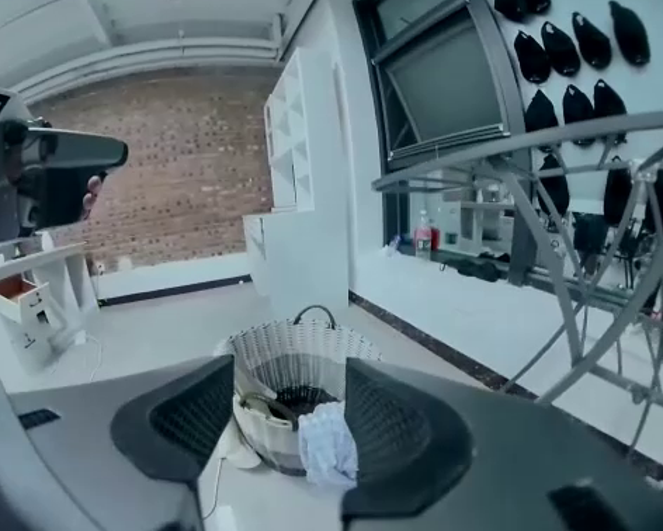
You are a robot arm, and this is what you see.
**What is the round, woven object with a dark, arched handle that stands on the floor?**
It is a basket.

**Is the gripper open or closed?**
The gripper is open.

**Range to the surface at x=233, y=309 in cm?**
163 centimeters

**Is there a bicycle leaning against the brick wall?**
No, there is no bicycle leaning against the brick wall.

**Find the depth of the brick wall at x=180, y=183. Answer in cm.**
171 centimeters

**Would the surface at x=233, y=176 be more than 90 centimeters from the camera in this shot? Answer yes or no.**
yes

